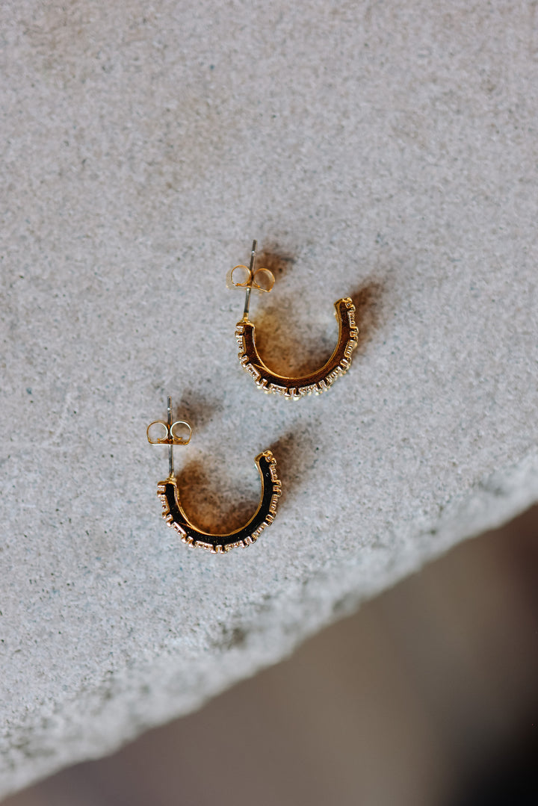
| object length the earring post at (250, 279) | 0.01 m |
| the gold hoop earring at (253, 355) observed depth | 0.10 m |
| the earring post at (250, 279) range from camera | 0.10 m |
